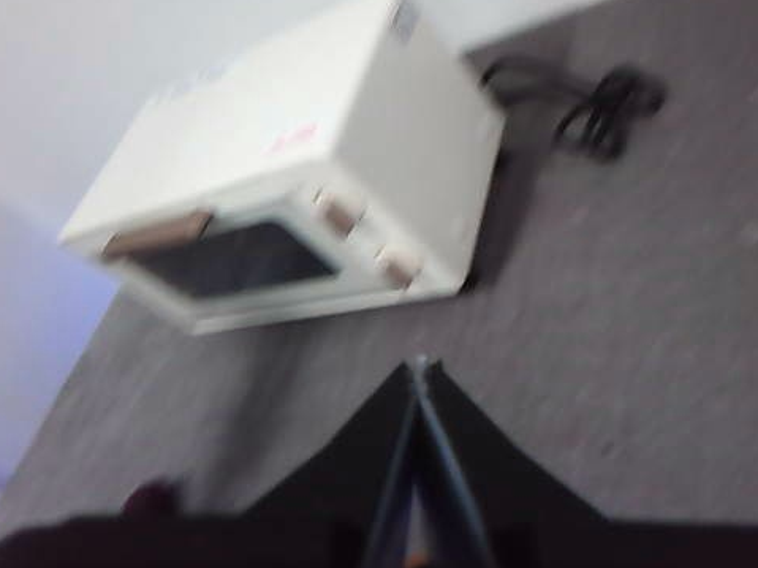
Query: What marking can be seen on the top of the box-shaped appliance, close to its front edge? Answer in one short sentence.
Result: There is a small, blurry pinkish-red marking there.
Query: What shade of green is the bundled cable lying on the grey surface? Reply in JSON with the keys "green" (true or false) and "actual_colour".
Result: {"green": false, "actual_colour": "black"}
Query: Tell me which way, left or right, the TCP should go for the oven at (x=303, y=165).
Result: Left.
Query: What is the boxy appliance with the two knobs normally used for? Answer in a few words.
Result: Baking, toasting or heating food
